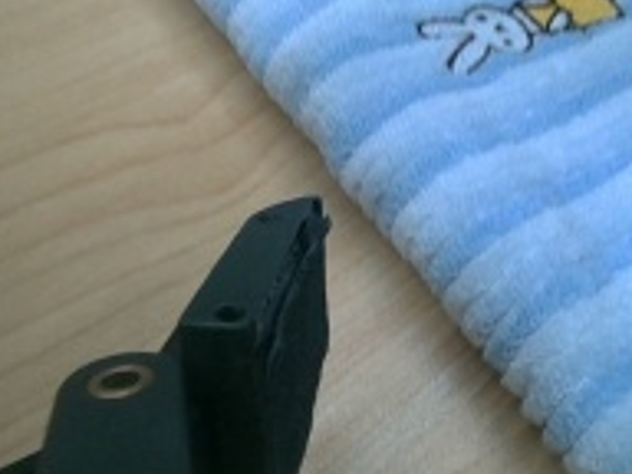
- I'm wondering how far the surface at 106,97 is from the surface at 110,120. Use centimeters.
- 0.8cm
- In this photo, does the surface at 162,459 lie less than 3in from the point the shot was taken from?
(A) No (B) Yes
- (B)
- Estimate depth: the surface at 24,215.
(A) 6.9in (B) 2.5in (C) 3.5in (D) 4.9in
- (A)
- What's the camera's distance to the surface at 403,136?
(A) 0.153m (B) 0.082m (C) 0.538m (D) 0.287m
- (A)
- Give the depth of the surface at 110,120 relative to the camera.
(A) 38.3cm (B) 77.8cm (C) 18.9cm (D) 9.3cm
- (C)
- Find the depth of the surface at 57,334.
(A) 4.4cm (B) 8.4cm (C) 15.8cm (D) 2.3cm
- (C)
